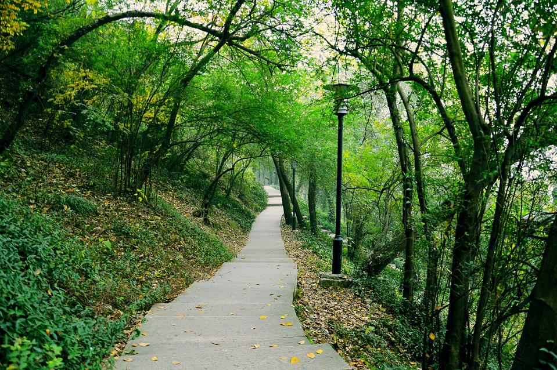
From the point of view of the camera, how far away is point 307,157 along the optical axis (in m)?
16.7

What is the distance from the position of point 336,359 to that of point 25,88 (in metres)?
11.1

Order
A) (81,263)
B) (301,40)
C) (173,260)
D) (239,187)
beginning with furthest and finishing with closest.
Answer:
1. (239,187)
2. (301,40)
3. (173,260)
4. (81,263)

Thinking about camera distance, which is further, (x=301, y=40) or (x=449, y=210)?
(x=301, y=40)

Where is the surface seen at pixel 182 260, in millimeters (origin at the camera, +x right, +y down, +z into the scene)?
(-2320, 1821, 8469)

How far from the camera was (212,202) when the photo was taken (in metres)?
18.5

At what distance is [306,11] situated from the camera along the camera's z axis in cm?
861

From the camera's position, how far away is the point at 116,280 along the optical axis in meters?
5.50

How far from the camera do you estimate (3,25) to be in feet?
23.2

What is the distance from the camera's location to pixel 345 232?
24.1 meters

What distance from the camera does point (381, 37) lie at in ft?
18.4

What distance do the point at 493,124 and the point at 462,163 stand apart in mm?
766

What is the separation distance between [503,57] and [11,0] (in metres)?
8.91

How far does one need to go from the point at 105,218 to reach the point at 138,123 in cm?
269

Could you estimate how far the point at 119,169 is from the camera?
10.5 meters

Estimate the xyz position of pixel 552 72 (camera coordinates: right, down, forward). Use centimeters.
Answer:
(300, -123, 384)

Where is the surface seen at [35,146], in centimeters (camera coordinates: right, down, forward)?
(-666, -106, 959)

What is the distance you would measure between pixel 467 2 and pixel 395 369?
4.70 metres

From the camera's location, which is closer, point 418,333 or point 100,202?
point 418,333

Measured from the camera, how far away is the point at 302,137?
13.6m

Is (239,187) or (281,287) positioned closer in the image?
(281,287)

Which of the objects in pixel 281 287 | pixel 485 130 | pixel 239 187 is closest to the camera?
pixel 485 130

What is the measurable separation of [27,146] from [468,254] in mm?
10433
